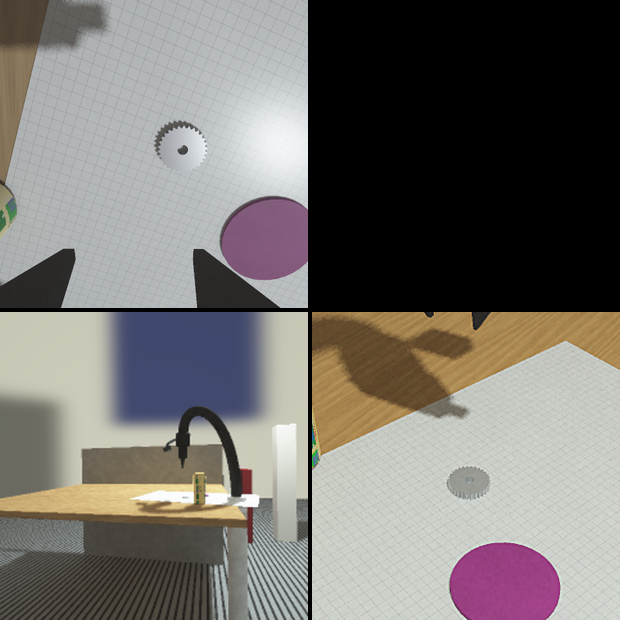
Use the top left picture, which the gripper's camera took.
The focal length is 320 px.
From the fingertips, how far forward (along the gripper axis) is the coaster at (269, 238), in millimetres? approx. 146 mm
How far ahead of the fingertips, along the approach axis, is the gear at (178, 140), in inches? approx. 5.7 in
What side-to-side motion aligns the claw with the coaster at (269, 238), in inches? right 4.0 in
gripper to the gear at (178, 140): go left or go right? right
